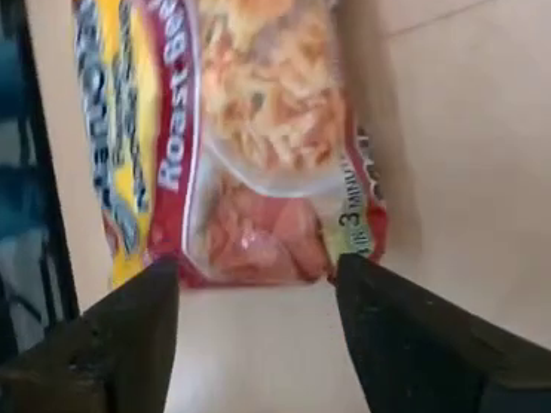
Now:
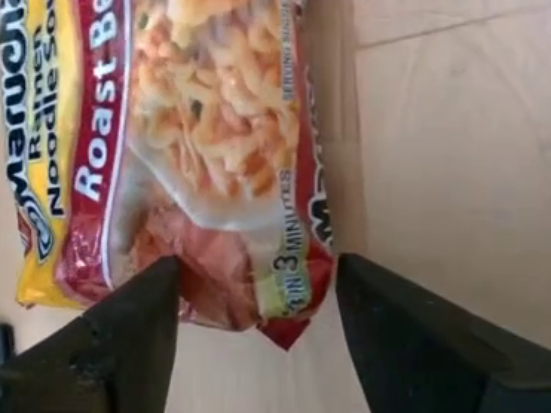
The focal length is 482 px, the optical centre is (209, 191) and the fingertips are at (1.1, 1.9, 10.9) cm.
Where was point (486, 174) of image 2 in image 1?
[513, 127]
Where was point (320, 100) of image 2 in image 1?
[356, 85]
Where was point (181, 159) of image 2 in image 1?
[244, 145]
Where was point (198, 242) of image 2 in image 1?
[267, 213]
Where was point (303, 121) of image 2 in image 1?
[348, 99]
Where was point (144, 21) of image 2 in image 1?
[209, 35]
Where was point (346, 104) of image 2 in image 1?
[382, 84]
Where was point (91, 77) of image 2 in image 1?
[167, 88]
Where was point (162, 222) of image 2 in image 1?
[231, 202]
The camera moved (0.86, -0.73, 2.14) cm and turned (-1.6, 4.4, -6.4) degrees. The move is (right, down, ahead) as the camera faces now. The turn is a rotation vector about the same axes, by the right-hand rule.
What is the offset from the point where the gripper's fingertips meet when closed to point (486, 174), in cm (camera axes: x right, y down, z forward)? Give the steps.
In image 1: (513, 127)
Lens distortion: small
With the camera's turn undone = (513, 127) rotated by (1.6, -4.4, 6.4) degrees = (470, 147)
Parallax in y = 147 − 174 = -27 px
Pixels from centre = 147 − 191 = -44 px
Depth = (focal length × move down − pixels from centre × move ahead) ÷ parallax = (482 × (-0.73) − (-44) × 2.14) ÷ (-27) = (-351.86 − (-94.16)) ÷ (-27) = -257.7 ÷ (-27) = 9.5 cm
Right of the camera = (x − centre x) × depth ÷ focal length = (486 − 209) × 9.5 ÷ 482 = 5.5 cm
Down from the camera = (y − centre y) × depth ÷ focal length = (174 − 191) × 9.5 ÷ 482 = -0.3 cm
From the fingertips = (right, down, depth) − fingertips = (5.5, -0.3, 9.5) − (1.1, 1.9, 10.9) = (4.4, -2.2, -1.4) cm
Between the fingers? no
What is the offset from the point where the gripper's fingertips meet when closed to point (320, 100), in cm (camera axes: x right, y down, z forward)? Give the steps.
In image 1: (356, 85)
Lens distortion: small, but there's too little parallax to triangulate reliably
Depth by eye ≈ 12.0 cm
Right of the camera = (x − centre x) × depth ÷ focal length = (320 − 209) × 12.0 ÷ 482 = 2.8 cm
Down from the camera = (y − centre y) × depth ÷ focal length = (100 − 191) × 12.0 ÷ 482 = -2.3 cm
From the fingertips = (right, down, depth) − fingertips = (2.8, -2.3, 12.0) − (1.1, 1.9, 10.9) = (1.7, -4.2, 1.1) cm
Between the fingers? no
